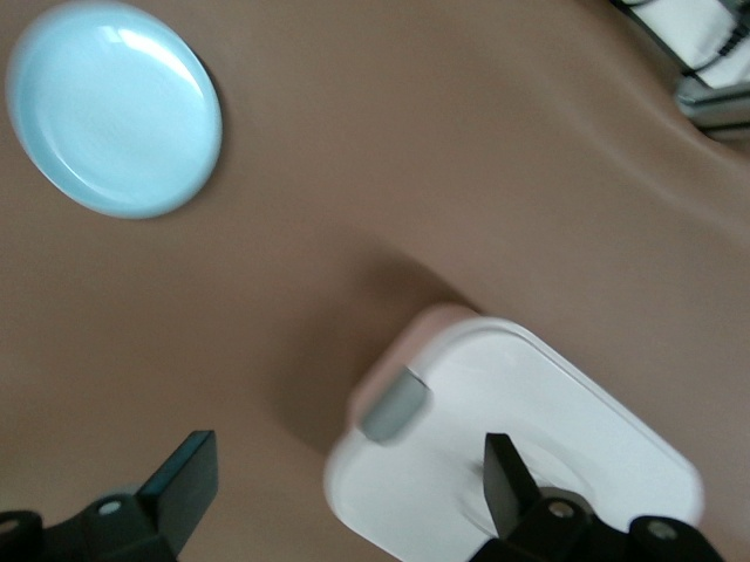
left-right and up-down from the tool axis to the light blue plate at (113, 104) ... 0.245 meters left, then 0.212 meters up
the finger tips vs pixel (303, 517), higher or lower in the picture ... higher
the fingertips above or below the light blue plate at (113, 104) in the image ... below
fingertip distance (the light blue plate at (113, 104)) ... 0.434 meters
